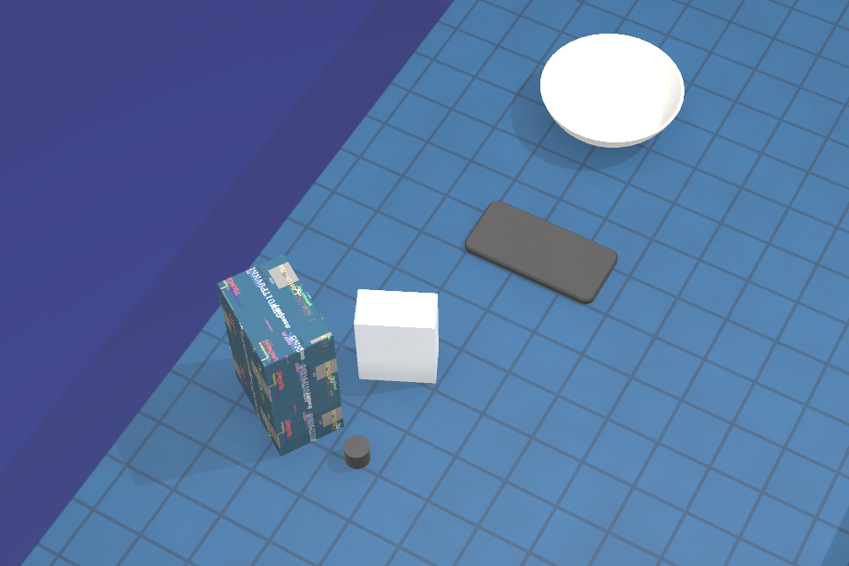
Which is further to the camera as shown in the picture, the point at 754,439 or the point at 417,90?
the point at 417,90

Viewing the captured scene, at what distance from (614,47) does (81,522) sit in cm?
73.4

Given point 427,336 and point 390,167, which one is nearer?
point 427,336

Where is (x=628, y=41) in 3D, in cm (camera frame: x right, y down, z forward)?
(21.4, -25.4, 170.3)

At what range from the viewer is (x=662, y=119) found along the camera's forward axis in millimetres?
1668

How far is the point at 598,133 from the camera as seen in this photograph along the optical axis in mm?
1682

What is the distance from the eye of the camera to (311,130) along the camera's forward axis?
250.3 cm

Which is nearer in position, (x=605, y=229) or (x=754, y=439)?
(x=754, y=439)

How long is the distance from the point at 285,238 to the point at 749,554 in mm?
546

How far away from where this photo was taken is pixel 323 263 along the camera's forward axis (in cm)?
159.9

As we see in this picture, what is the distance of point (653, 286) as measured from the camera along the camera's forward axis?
1.58m

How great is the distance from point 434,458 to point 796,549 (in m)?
0.33

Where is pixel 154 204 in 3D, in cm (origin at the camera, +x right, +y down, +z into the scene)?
(-40.4, -11.7, 242.7)

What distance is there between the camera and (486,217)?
1618mm

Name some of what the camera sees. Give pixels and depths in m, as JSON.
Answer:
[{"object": "bowl", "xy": [612, 89], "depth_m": 1.715}]

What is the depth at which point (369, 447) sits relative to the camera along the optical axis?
145.7 cm

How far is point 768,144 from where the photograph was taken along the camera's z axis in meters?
1.68

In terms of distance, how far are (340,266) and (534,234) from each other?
0.19 meters
